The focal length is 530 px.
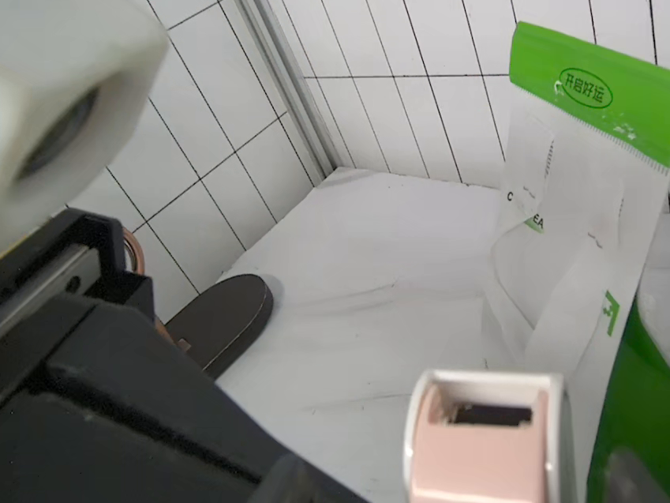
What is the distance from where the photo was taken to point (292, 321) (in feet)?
1.974

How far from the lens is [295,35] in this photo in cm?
72.4

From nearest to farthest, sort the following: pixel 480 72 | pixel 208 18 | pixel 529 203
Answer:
1. pixel 529 203
2. pixel 480 72
3. pixel 208 18

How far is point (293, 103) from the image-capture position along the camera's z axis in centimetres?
80.0

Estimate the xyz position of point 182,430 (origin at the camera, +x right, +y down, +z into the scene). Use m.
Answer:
(-0.029, 0.033, 0.121)

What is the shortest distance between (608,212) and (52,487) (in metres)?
0.200

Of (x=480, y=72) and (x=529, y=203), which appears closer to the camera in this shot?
(x=529, y=203)

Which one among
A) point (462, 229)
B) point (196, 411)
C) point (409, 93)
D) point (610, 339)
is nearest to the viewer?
point (196, 411)

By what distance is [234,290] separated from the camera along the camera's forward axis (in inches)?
26.06

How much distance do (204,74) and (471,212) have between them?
386 mm

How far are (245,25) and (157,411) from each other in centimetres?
70.0

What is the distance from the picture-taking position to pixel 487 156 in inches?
23.73

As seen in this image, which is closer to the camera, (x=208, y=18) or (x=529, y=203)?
(x=529, y=203)

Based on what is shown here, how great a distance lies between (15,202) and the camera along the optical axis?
0.254ft

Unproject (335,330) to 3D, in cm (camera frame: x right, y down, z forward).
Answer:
(0.5, 7.2, 56.2)

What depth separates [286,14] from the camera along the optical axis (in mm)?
708

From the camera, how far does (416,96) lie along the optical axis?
2.059 ft

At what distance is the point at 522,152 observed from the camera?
27.3 cm

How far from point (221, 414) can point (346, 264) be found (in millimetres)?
507

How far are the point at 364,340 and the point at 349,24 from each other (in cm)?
35.2

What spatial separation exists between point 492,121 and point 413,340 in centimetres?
24.3

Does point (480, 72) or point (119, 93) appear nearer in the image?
point (119, 93)

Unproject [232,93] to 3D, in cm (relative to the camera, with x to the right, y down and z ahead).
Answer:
(-13.2, -20.2, 74.5)
